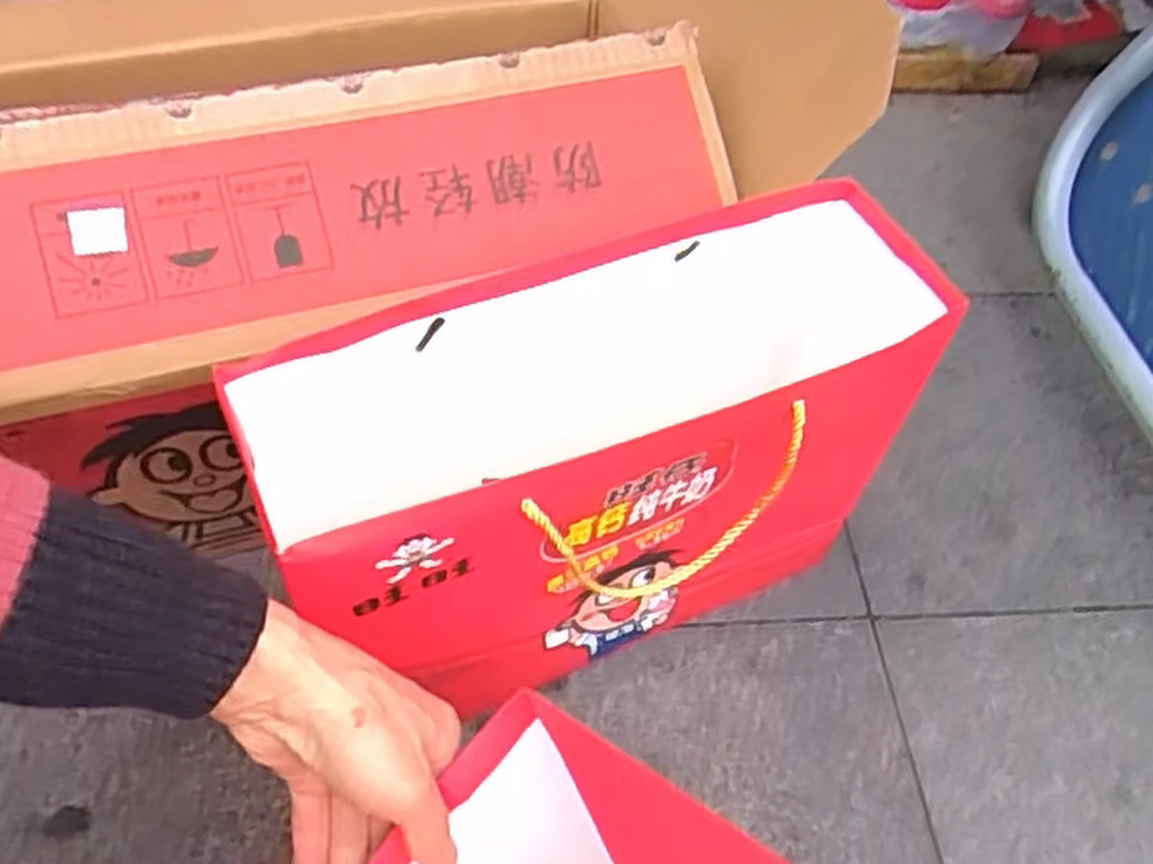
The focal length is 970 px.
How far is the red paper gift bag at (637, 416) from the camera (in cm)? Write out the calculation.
Endpoints: (270, 548), (966, 298)
Actual size ≈ 41.8 cm
Apparent size = sqrt((966 - 270)^2 + (548 - 298)^2) = 740 px
Depth = focal length * actual size / apparent size = 970 * 41.8 / 740 = 54.8 cm
